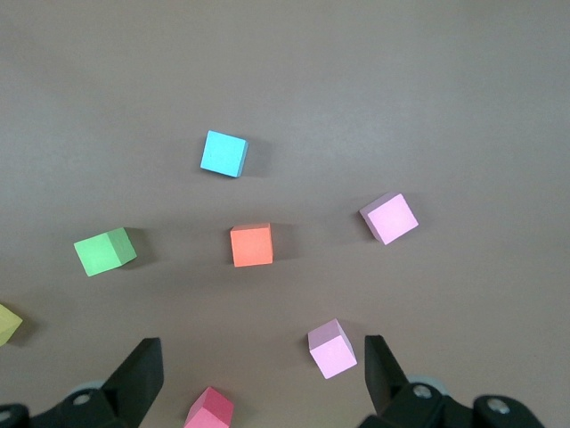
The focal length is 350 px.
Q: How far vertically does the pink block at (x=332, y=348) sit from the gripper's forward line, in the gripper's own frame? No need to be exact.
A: down: 21 centimeters
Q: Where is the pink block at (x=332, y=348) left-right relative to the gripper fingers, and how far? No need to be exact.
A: right: 9 centimeters
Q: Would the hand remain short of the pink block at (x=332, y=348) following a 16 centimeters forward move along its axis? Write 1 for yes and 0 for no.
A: 1
